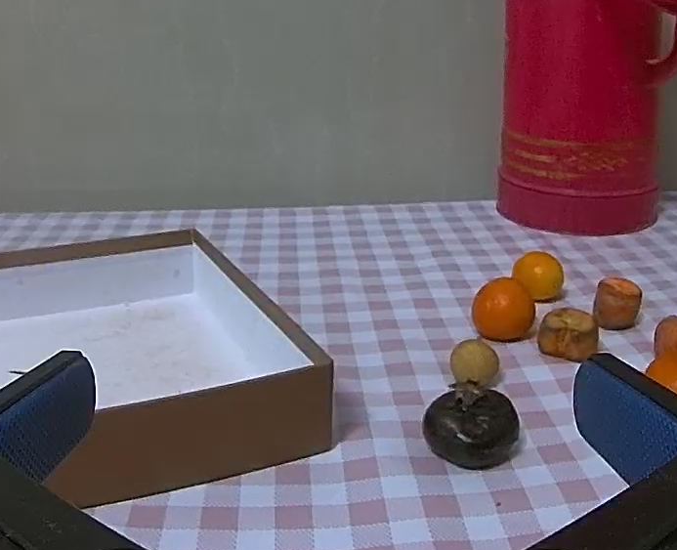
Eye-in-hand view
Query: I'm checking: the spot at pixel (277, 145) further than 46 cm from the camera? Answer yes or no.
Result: yes
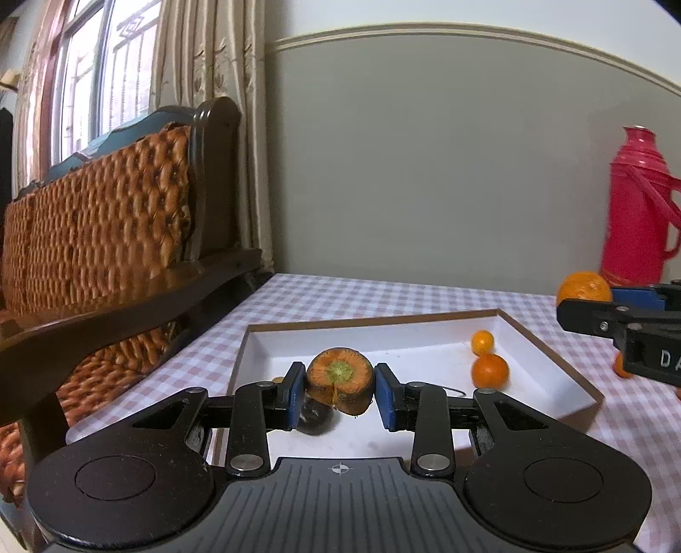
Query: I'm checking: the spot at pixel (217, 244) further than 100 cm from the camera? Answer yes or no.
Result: no
